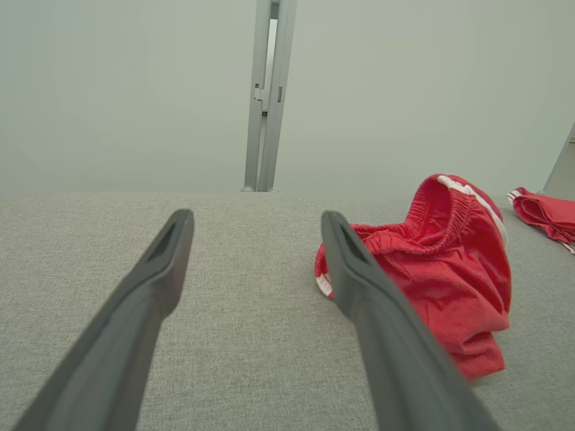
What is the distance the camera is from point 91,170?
0.719m

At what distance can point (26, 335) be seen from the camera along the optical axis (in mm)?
221

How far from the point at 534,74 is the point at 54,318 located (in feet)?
3.930

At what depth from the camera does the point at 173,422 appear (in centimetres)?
19.7

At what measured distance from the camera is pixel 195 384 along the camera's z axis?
0.219m

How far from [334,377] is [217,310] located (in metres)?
0.106

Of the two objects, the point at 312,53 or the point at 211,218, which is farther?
the point at 312,53

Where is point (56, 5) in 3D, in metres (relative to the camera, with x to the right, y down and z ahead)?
(-0.455, -0.418, 0.550)

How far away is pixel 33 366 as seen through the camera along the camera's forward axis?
204 millimetres

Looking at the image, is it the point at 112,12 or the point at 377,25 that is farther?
the point at 377,25

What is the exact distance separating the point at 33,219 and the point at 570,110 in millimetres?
1370

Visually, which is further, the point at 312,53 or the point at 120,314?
the point at 312,53

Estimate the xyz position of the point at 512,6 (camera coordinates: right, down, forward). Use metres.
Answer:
(0.554, -0.515, 0.806)

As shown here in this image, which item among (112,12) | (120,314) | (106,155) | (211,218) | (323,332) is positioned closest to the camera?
(120,314)

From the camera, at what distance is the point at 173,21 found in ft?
2.053

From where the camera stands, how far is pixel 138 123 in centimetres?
70.1

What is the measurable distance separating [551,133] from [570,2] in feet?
1.186

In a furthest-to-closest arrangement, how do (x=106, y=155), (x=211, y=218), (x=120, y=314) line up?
1. (x=106, y=155)
2. (x=211, y=218)
3. (x=120, y=314)

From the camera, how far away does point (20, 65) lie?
1.894 ft

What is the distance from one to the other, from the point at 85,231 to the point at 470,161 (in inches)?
40.56

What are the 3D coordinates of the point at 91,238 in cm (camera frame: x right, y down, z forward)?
(-22.1, 2.6, 33.6)

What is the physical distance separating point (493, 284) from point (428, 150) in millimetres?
756

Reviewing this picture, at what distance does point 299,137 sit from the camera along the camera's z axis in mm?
816
